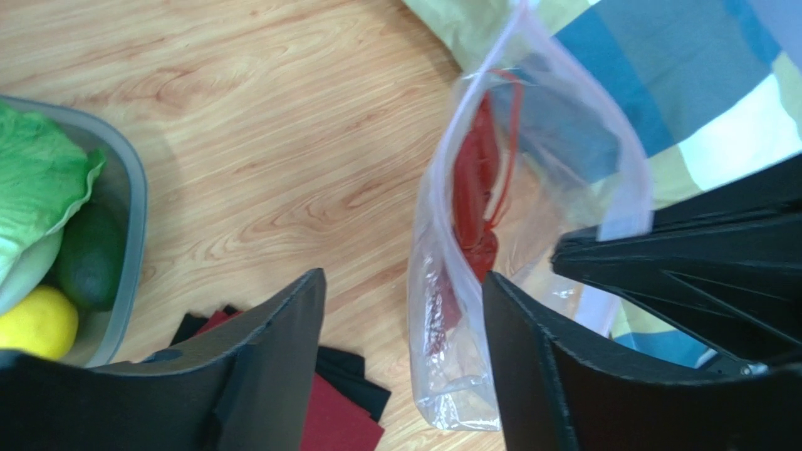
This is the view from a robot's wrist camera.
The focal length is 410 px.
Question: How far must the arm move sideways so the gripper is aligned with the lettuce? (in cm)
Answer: left by 28 cm

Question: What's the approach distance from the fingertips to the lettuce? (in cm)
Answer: roughly 15 cm

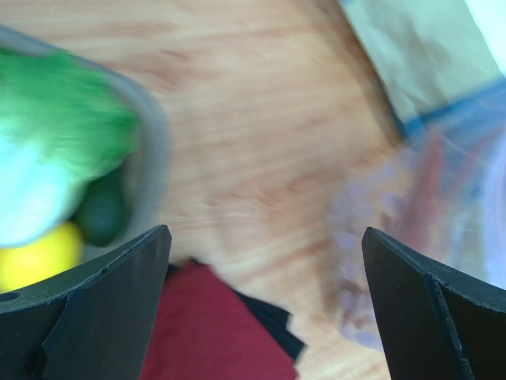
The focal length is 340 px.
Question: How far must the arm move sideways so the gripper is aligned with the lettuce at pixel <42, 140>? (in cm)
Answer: left by 18 cm

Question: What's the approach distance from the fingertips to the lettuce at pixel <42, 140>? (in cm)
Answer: roughly 12 cm

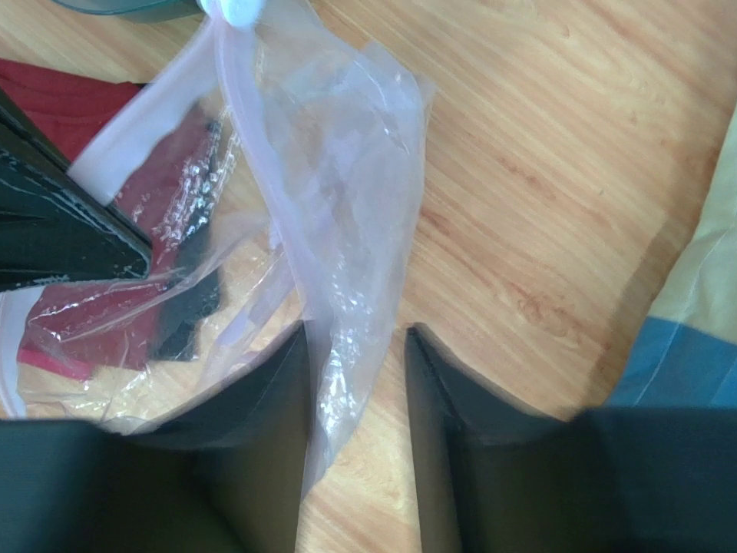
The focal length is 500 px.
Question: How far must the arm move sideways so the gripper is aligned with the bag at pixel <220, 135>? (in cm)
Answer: left by 11 cm

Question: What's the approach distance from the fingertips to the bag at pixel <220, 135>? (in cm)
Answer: roughly 26 cm

